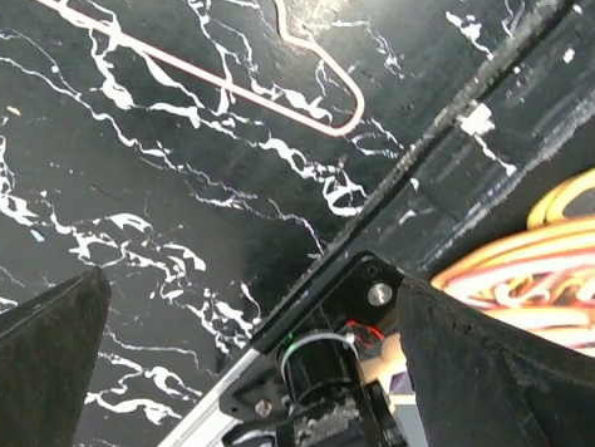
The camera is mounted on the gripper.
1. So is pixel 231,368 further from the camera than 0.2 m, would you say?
yes
